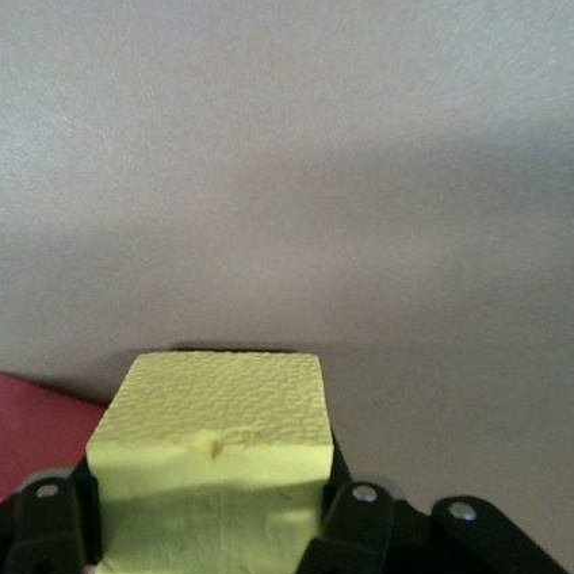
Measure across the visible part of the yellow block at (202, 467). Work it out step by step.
True size ≈ 5.7 cm
Edges: (90, 467), (329, 467)
Apparent size = 329 - 90 = 239 px
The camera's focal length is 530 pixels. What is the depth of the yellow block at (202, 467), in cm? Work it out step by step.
Depth = focal length · true size / apparent size = 530 · 5.7 / 239 = 12.6 cm
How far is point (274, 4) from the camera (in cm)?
16.1
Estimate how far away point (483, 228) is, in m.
0.172
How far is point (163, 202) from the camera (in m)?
0.175
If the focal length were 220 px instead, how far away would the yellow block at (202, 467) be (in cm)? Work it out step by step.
Depth = focal length · true size / apparent size = 220 · 5.7 / 239 = 5.2 cm
